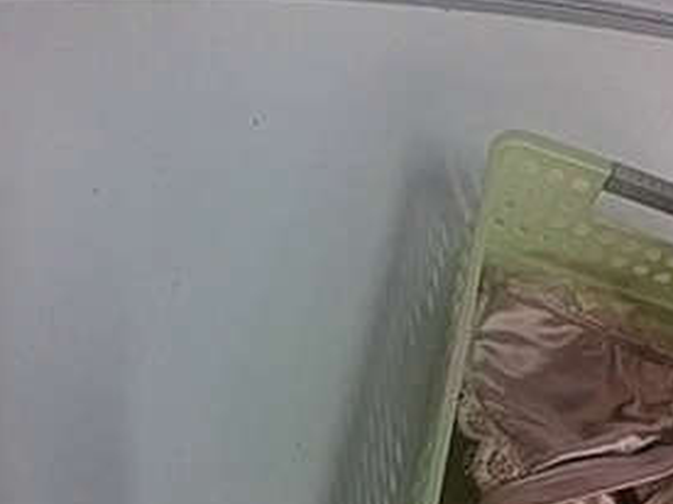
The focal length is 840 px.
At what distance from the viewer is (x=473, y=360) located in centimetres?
40.1

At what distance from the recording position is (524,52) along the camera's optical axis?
58.0 cm

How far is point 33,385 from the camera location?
38.3 centimetres

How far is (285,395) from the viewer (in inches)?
15.85

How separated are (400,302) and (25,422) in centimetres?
20.2

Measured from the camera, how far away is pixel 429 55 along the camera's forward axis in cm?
55.9

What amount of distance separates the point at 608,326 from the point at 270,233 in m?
0.190

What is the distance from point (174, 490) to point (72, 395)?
0.226ft

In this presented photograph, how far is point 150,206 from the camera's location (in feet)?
1.480

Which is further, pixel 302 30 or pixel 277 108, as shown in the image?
pixel 302 30

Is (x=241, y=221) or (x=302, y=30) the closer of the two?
(x=241, y=221)

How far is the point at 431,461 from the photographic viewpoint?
1.007 ft

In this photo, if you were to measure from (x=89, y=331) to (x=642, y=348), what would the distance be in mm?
290

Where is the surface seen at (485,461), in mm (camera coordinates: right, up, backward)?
(63, -87, -340)

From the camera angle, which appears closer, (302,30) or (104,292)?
(104,292)

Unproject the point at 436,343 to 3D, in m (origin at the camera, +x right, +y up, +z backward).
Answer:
(0.052, -0.048, -0.434)

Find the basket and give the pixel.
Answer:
(446,419)

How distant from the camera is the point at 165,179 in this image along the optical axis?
462 mm
